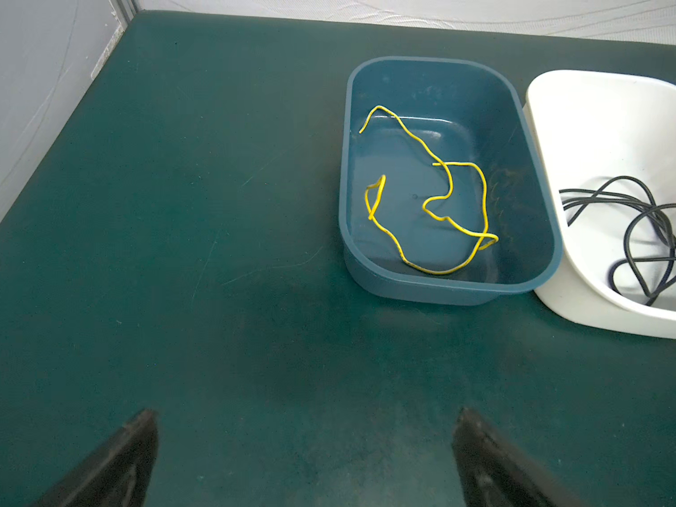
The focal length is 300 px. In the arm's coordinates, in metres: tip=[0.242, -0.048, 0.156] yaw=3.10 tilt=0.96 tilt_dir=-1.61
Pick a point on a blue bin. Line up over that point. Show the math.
Blue bin: pixel (452, 99)
Spot straight below the gripper: (302, 432)
Gap right in the picture ≈ 0.172 m
Gap up in the picture ≈ 0.307 m
Picture right, in the arm's axes = (cos(yaw), sin(yaw)) = (cos(3.10), sin(3.10)) = (-0.999, 0.042)
Picture up, in the arm's axes = (-sin(yaw), cos(yaw)) = (-0.042, -0.999)
Move = gap right · picture right + gap up · picture up = 0.172 · (-0.999, 0.042) + 0.307 · (-0.042, -0.999) = (-0.185, -0.299) m
Target = tip + move = (0.242, -0.048) + (-0.185, -0.299) = (0.057, -0.347) m
Distance to move = √((-0.185)² + (-0.299)²) = 0.352 m
Lined up already (within 0.02 m)? 0.352 ≥ 0.02, so no
